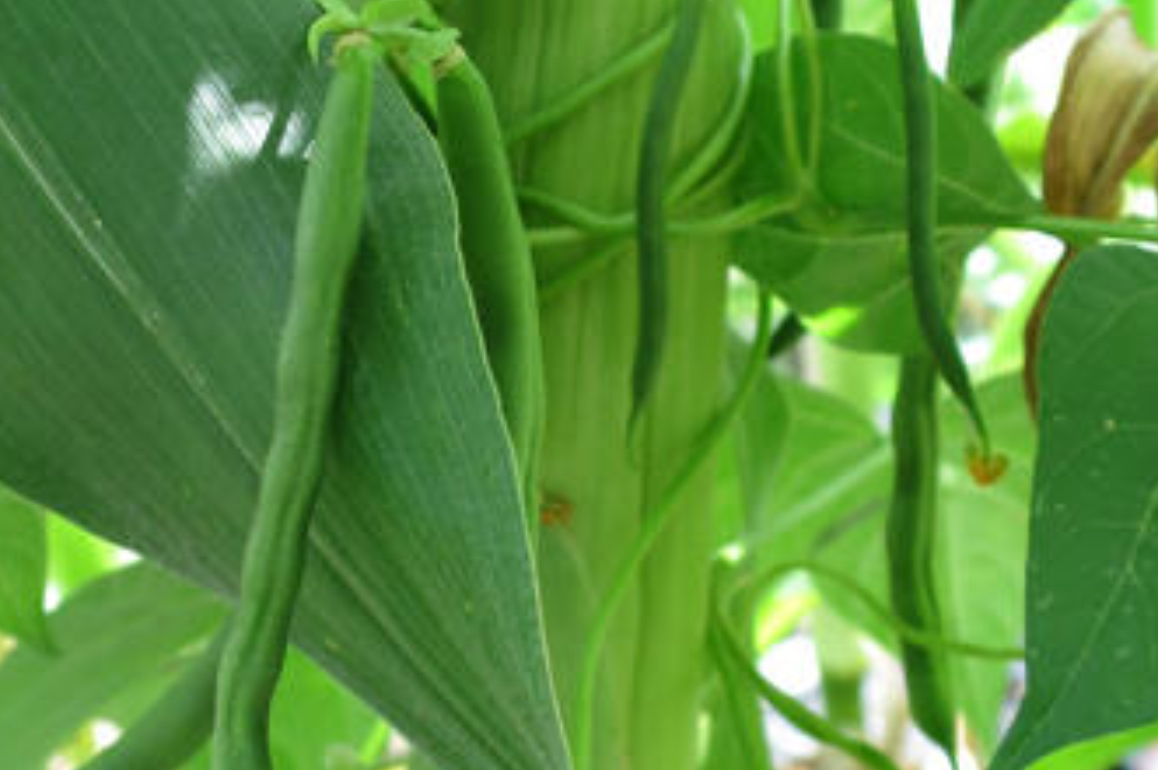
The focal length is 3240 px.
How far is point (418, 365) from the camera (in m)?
0.45
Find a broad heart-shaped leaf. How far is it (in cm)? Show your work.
Position in the image: (865, 190)
Edges: (865, 40), (865, 348)
Size in the image = 348 - 40 = 308 px
Physical size ≈ 5.5 cm
Distance from the camera = focal length × physical size / size in the image = 3240 × 5.5 / 308 = 57.9 cm
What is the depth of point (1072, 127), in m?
0.61
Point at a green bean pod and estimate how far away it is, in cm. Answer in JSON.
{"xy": [285, 512], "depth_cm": 45.0}
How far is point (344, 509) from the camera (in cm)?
46.0
